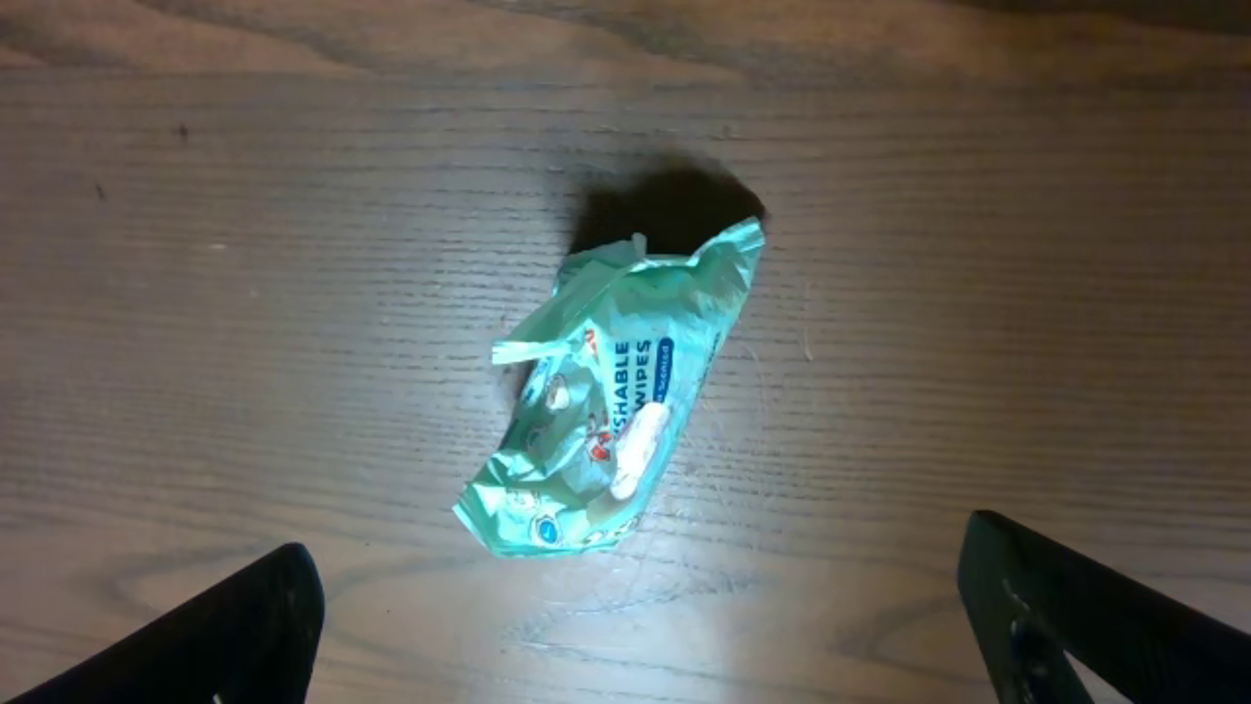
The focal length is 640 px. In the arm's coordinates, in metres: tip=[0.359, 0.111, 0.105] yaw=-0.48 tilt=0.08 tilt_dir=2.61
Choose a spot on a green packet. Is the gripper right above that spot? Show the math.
Green packet: pixel (628, 331)
Where the gripper would land: (643, 375)
Offset right in the image: about -0.004 m
Offset up in the image: about 0.012 m
Image right, in the arm's axes = (cos(yaw), sin(yaw)) = (cos(-0.48), sin(-0.48)) = (0.887, -0.462)
Image up, in the arm's axes = (-sin(yaw), cos(yaw)) = (0.462, 0.887)
Move = offset right * image right + offset up * image up = -0.004 * (0.887, -0.462) + 0.012 * (0.462, 0.887) = (0.002, 0.012) m
Target = tip + move = (0.359, 0.111) + (0.002, 0.012) = (0.361, 0.123) m
Distance to move = sqrt(0.002^2 + 0.012^2) = 0.012 m
Lined up (within 0.02 m)? 0.012 < 0.02, so yes
